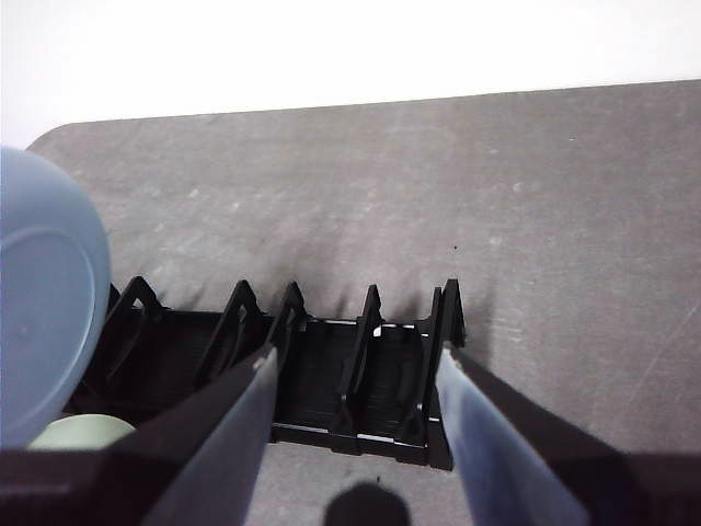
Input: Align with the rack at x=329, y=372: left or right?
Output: left
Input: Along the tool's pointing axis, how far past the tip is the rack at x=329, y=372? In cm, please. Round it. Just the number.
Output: 25
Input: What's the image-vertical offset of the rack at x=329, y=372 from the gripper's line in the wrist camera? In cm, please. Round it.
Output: down: 17
